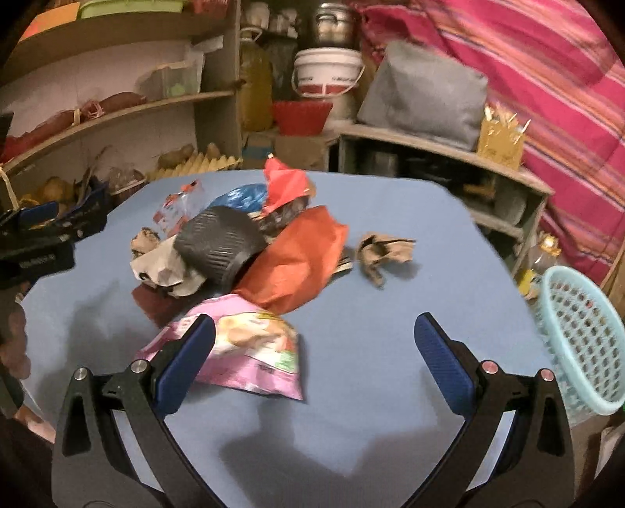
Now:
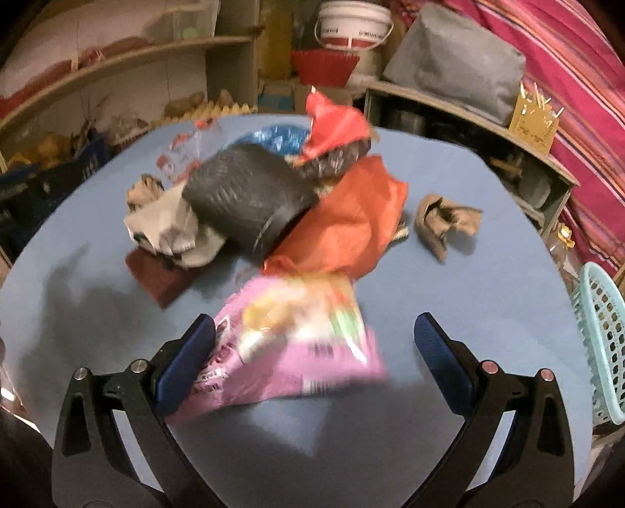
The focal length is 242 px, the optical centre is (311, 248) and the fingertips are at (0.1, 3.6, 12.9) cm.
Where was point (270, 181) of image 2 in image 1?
[232, 234]
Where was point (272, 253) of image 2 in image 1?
[235, 287]
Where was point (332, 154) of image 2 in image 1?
[285, 208]
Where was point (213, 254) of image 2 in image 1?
[196, 288]
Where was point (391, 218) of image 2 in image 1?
[334, 255]
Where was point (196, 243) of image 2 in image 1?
[183, 280]
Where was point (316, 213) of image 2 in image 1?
[265, 257]
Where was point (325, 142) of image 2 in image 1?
[278, 200]
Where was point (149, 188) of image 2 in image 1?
[148, 239]
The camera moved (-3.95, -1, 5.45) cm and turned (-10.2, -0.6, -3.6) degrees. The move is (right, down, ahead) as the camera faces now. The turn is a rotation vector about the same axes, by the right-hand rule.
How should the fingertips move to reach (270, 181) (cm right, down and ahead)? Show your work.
Match in image 1: (232, 234)
Lens distortion: too large to triangulate
Estimated depth: about 14.0 cm
Right of the camera: about -2.5 cm
Down from the camera: about -4.0 cm
Offset = (right, down, depth) - fingertips = (-2.5, -4.0, 14.0) - (0.1, 3.6, 12.9) = (-2.6, -7.6, 1.1) cm
Would closing now pinch that exact spot? no
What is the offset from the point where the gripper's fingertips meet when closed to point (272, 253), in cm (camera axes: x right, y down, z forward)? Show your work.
Match in image 1: (235, 287)
Lens distortion: too large to triangulate
Estimated depth: about 14.7 cm
Right of the camera = (x - centre x) * depth / focal length = (272 - 311) * 14.7 / 242 = -2.4 cm
Down from the camera = (y - centre y) * depth / focal length = (253 - 248) * 14.7 / 242 = 0.3 cm
Offset = (right, down, depth) - fingertips = (-2.4, 0.3, 14.7) - (0.1, 3.6, 12.9) = (-2.5, -3.3, 1.8) cm
Would closing now pinch that exact spot? no
